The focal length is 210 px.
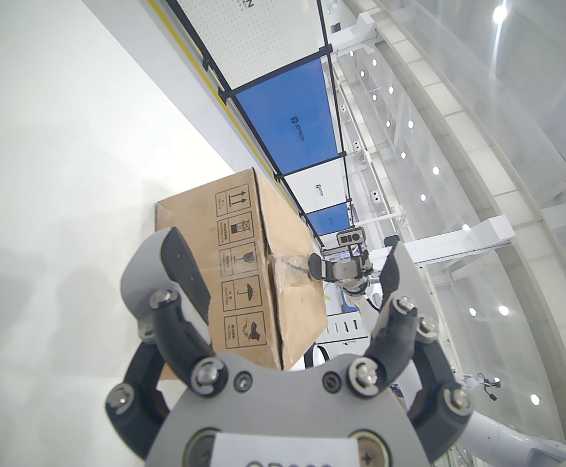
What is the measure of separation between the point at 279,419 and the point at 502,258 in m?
7.426

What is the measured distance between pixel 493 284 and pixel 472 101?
4.811 metres

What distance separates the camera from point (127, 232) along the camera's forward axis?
0.252m

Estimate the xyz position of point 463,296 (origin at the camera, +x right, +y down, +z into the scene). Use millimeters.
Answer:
(5315, 1904, 6139)

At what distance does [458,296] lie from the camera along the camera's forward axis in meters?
6.303

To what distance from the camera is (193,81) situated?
1.693 metres

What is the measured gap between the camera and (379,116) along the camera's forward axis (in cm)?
677.6

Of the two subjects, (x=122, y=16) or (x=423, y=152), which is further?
(x=423, y=152)

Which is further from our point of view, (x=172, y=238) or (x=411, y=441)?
(x=172, y=238)

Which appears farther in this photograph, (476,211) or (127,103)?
(476,211)

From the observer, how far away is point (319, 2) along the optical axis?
5.062 ft

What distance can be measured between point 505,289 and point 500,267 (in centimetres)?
54.1

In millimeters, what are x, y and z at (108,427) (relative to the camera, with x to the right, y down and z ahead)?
(-169, 182, 179)

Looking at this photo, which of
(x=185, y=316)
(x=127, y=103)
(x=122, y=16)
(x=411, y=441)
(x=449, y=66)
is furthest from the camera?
(x=449, y=66)

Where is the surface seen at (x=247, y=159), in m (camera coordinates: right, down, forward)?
(-0.452, -0.846, 2.402)

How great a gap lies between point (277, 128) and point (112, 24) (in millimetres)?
1782

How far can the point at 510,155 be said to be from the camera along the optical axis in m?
4.530

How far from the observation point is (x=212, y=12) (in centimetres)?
154.4

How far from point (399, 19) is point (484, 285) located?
832.2 cm

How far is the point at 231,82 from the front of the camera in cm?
205.7

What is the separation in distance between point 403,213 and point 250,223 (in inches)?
283.08

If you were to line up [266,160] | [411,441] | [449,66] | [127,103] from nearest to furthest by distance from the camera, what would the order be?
[411,441], [127,103], [266,160], [449,66]

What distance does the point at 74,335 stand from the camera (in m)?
0.178
